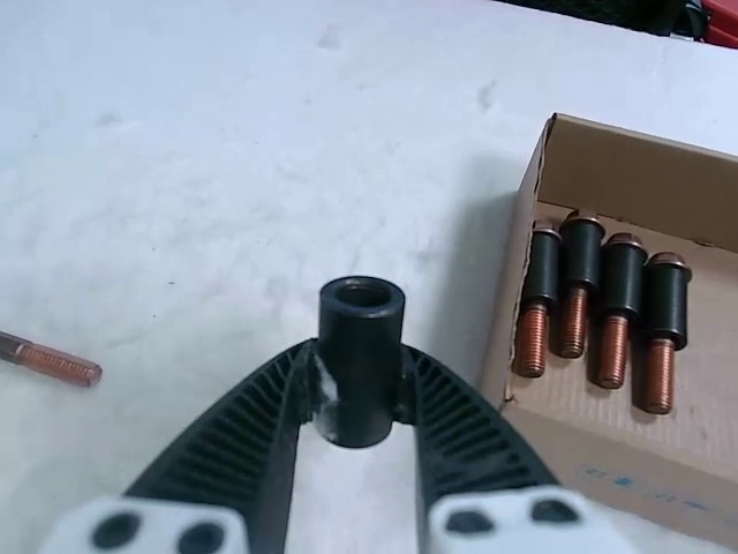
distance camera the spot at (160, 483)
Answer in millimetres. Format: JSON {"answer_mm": 84}
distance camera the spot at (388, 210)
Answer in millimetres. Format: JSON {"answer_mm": 262}
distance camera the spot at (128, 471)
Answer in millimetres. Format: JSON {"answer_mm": 182}
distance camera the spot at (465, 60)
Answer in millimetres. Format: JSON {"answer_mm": 344}
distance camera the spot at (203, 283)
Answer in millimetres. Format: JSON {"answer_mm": 229}
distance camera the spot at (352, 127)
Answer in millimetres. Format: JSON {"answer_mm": 297}
